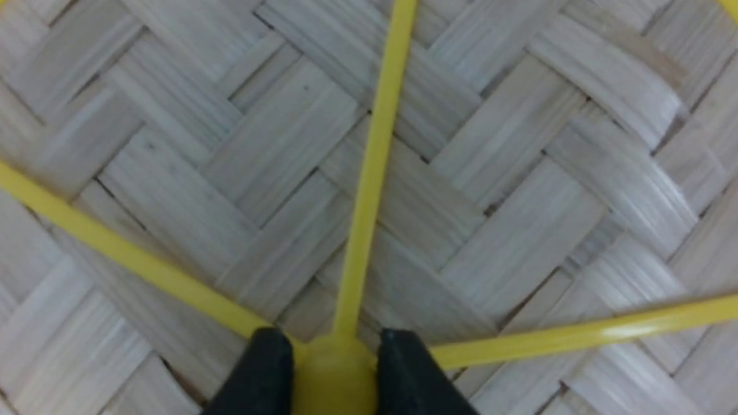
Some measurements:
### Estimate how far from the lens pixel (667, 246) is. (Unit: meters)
Around 0.123m.

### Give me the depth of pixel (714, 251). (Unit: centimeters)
Pixel (714, 251) sits about 12.2cm away.

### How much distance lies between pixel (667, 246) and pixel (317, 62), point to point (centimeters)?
About 6.5cm.

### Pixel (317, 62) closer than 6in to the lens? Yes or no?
Yes.

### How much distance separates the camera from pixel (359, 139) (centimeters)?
About 12.3cm from the camera.

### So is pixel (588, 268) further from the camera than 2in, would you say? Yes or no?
Yes.

